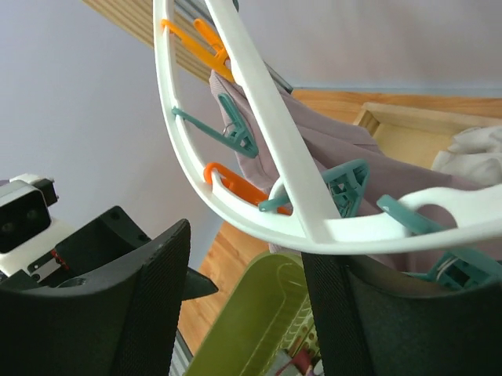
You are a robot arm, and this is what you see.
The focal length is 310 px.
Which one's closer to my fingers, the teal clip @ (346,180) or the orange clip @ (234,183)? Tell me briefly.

Nearer: the orange clip

